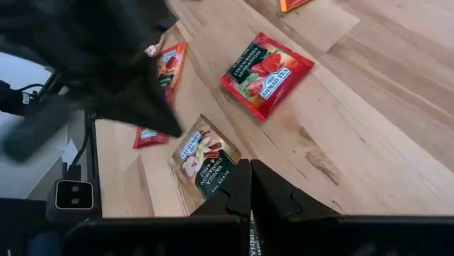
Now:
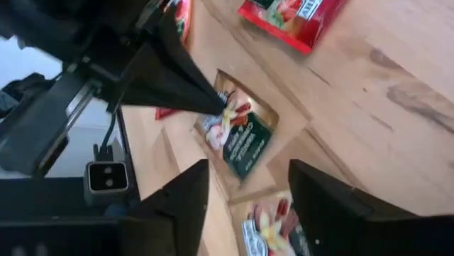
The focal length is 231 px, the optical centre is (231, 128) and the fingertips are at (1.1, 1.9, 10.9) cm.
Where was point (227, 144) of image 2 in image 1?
[200, 172]
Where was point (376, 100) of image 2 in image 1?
[299, 158]
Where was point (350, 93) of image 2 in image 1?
[286, 152]
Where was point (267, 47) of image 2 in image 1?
[237, 110]
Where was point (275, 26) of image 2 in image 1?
[244, 97]
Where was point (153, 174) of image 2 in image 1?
[122, 197]
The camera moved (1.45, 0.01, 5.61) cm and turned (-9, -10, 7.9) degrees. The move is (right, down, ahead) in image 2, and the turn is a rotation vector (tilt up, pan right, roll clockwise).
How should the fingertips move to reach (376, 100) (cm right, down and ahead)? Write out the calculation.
Same point in image 1: (299, 158)
Lens distortion: small
Without the rotation = (299, 158) rotated by (9, 10, -7.9) degrees = (346, 109)
Disparity in x = 346 - 376 = -30 px
Pixels from centre = 346 - 231 = 115 px
Depth = (focal length · move right - pixels from centre · move ahead) / disparity = (231 · 1.45 - 115 · 5.61) / (-30) = (334.95 - 645.15) / (-30) = -310.2 / (-30) = 10.3 cm
Right of the camera = (x - centre x) · depth / focal length = (376 - 231) · 10.3 / 231 = 6.5 cm
Down from the camera = (y - centre y) · depth / focal length = (100 - 128) · 10.3 / 231 = -1.2 cm
From the fingertips = (right, down, depth) - fingertips = (6.5, -1.2, 10.3) - (1.1, 1.9, 10.9) = (5.4, -3.1, -0.6) cm
Between the fingers? no
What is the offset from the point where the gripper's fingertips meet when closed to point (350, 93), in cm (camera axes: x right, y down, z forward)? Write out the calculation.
Same point in image 1: (286, 152)
Lens distortion: small
Without the rotation = (286, 152) rotated by (9, 10, -7.9) degrees = (331, 105)
Disparity in x = 331 - 350 = -19 px
Pixels from centre = 331 - 231 = 100 px
Depth = (focal length · move right - pixels from centre · move ahead) / disparity = (231 · 1.45 - 100 · 5.61) / (-19) = (334.95 - 561) / (-19) = -226.05 / (-19) = 11.9 cm
Right of the camera = (x - centre x) · depth / focal length = (350 - 231) · 11.9 / 231 = 6.1 cm
Down from the camera = (y - centre y) · depth / focal length = (93 - 128) · 11.9 / 231 = -1.8 cm
From the fingertips = (right, down, depth) - fingertips = (6.1, -1.8, 11.9) - (1.1, 1.9, 10.9) = (5.0, -3.7, 1.0) cm
Between the fingers? no
